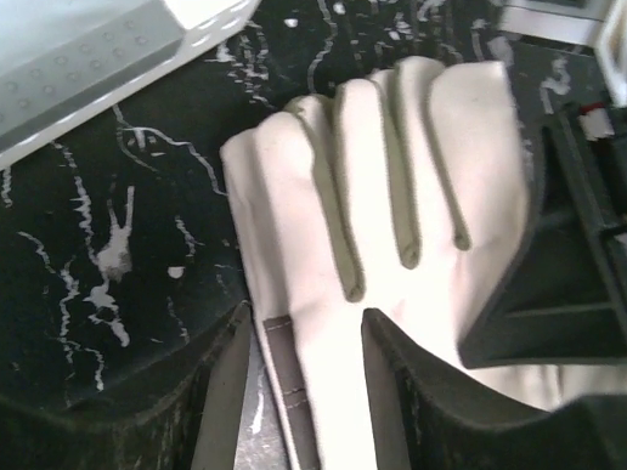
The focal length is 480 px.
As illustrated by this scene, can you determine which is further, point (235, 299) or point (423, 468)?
point (235, 299)

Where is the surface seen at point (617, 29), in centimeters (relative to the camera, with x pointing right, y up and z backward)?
(10.7, 7.2, -17.0)

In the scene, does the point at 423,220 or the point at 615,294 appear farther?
the point at 423,220

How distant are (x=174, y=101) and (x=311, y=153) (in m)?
0.063

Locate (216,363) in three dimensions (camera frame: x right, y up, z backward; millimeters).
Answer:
(-20, -26, -96)

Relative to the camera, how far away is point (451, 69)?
0.195 m

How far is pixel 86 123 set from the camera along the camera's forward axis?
0.627 ft

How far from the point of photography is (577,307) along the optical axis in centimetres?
19.0

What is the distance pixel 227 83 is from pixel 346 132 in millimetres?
58

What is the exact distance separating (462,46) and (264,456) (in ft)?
0.752

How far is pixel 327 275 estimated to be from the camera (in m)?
0.201

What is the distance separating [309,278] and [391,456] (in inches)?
4.49

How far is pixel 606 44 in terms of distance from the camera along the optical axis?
0.560ft

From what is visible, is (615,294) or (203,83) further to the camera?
(203,83)

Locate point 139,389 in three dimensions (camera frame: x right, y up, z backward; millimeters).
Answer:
(-31, -27, -81)

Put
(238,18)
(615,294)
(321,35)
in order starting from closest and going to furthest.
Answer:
(615,294) → (238,18) → (321,35)

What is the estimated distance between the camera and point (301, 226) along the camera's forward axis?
19.6cm

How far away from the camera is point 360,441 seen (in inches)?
8.54

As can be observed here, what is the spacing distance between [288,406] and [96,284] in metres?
0.098

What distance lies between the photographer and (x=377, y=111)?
0.206 metres

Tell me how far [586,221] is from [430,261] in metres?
0.065

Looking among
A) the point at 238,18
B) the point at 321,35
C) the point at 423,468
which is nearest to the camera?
the point at 423,468

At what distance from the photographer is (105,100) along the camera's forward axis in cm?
17.9
